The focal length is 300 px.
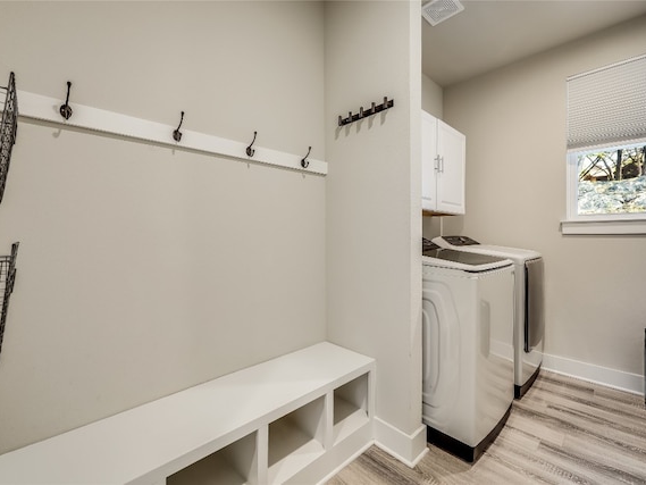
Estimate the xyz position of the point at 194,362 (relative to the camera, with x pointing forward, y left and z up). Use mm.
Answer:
(1462, 615, -577)

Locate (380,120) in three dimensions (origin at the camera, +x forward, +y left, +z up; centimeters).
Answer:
(169, -32, 68)

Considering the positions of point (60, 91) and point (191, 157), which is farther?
point (191, 157)

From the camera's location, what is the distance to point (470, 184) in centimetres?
314

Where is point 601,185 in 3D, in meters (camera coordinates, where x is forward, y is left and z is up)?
(2.49, -2.28, 0.47)

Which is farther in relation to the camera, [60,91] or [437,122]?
[437,122]

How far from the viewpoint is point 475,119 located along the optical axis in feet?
10.1

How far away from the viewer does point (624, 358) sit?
228 cm

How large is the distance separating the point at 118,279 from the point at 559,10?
324cm

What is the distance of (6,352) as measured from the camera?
40.5 inches

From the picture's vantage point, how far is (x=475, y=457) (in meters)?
1.57

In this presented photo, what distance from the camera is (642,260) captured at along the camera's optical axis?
2228 mm

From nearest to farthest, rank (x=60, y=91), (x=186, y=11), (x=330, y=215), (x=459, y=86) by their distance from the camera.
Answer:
1. (x=60, y=91)
2. (x=186, y=11)
3. (x=330, y=215)
4. (x=459, y=86)

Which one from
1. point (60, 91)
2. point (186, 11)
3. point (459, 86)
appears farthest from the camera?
point (459, 86)

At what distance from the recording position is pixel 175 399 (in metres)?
1.37

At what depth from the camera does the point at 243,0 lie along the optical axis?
162 cm

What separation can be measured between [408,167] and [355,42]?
89cm

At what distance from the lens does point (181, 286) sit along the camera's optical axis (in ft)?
4.63

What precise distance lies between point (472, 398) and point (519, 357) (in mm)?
904

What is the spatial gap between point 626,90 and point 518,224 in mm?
1210

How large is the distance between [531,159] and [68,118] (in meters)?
3.26

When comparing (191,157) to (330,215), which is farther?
(330,215)

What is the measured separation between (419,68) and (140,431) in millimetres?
2098
